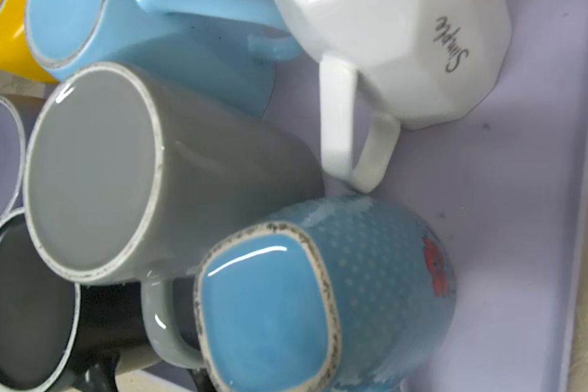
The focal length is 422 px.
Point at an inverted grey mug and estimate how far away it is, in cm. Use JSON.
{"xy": [101, 169], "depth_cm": 15.2}
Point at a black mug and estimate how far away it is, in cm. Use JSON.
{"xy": [24, 305], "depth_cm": 18.9}
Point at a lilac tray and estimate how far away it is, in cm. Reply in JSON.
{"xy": [516, 151], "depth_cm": 19.6}
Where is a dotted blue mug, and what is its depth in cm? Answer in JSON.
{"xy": [323, 292], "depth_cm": 11.8}
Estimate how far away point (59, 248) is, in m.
0.155
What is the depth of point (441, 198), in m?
0.208
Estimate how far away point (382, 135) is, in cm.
20.7
